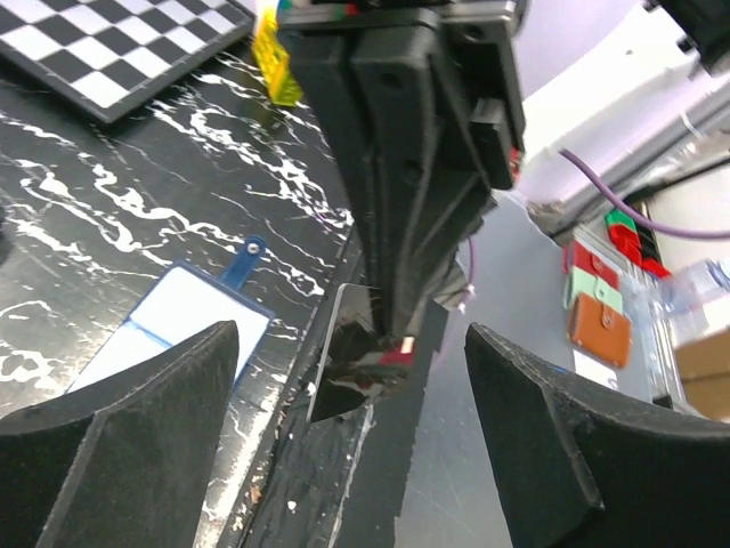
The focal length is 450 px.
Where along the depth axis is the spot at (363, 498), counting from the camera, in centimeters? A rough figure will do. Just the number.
38
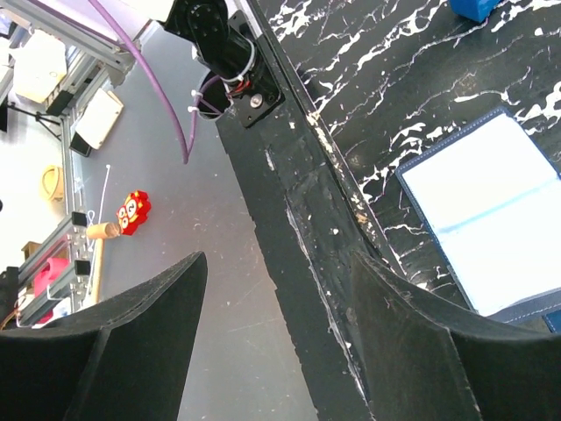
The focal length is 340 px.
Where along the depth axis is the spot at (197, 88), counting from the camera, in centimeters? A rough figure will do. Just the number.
56
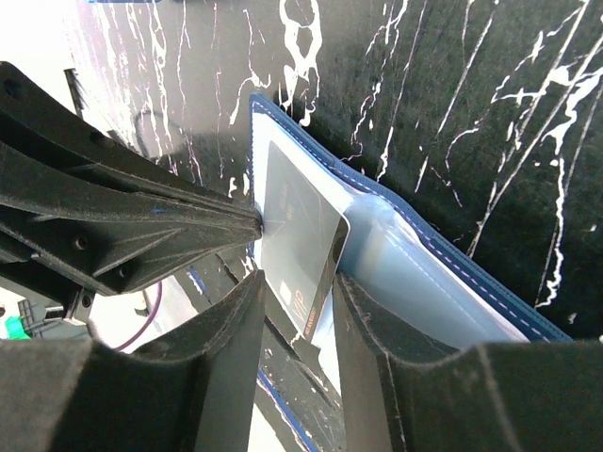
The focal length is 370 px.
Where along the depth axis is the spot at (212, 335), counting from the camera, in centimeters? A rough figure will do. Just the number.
8
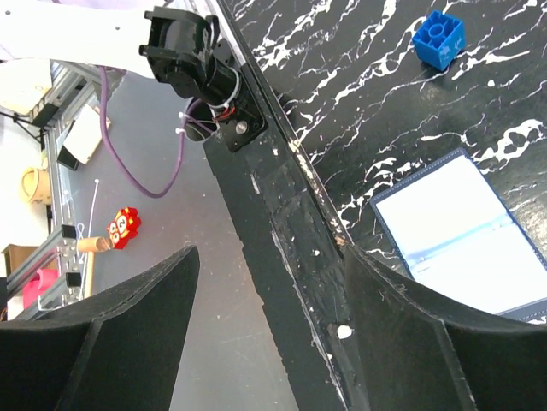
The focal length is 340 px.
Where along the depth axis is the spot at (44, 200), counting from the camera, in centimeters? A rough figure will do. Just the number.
224
